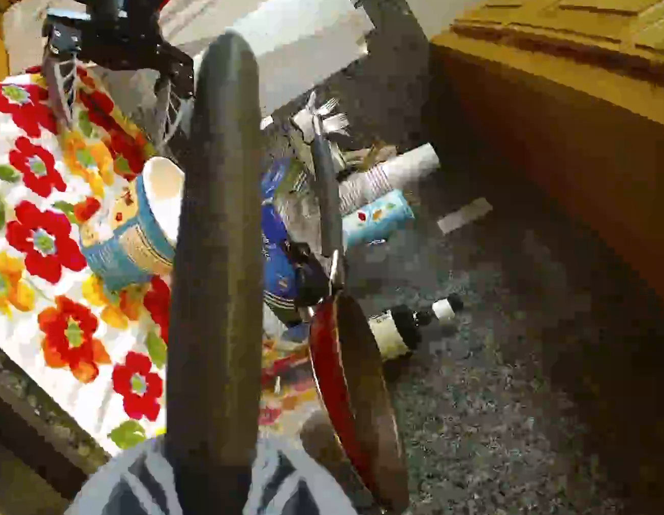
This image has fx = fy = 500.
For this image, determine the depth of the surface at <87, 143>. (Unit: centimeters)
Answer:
44.4
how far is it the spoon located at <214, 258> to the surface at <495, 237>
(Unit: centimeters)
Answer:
96.8
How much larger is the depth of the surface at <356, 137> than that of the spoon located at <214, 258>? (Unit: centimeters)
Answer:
140.4
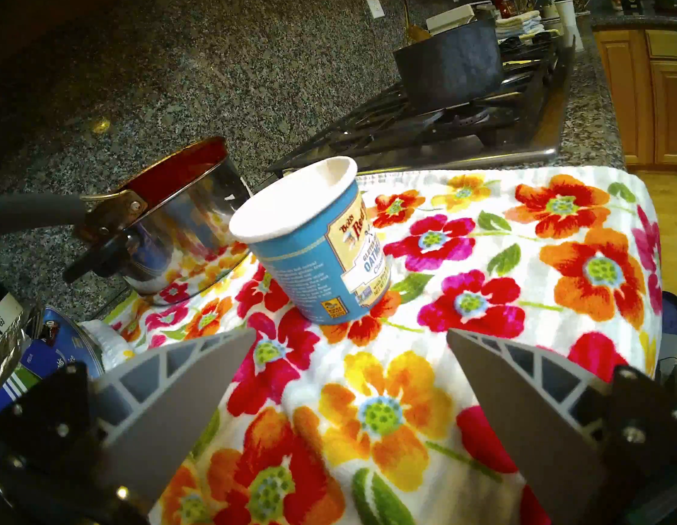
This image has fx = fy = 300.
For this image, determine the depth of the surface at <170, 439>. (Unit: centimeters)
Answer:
6.7
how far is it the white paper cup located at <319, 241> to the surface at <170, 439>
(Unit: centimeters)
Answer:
10.6
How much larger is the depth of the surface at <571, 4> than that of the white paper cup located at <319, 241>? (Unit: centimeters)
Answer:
68.9
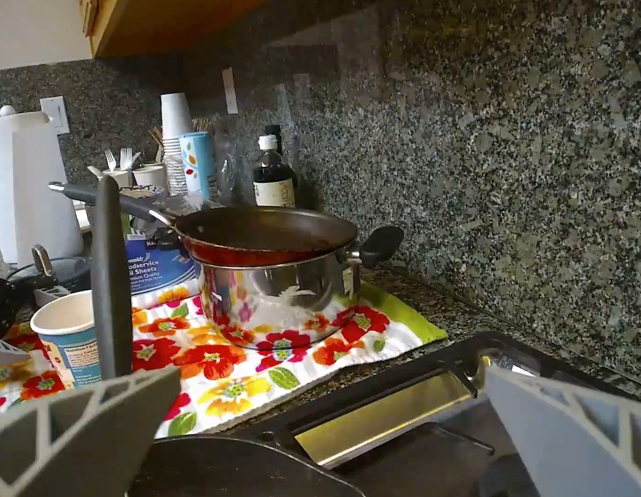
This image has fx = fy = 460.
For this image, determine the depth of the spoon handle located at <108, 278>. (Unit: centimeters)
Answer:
20.4
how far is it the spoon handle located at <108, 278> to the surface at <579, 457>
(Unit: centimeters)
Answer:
19.4
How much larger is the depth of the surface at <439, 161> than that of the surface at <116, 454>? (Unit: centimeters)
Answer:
46.6
